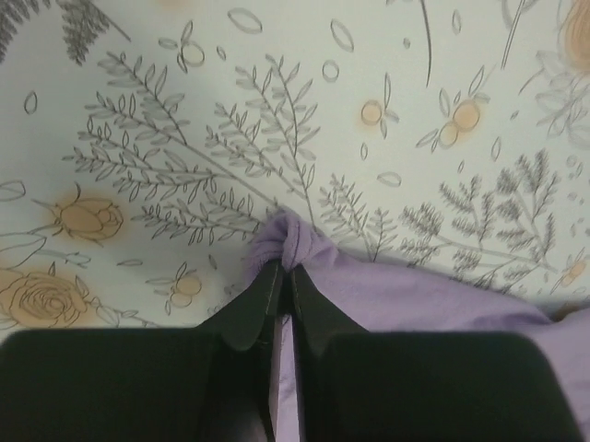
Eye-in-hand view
1. Would the tool's pointing direction hit within 0.03 metres of the purple cloth at (388, 298)?
no
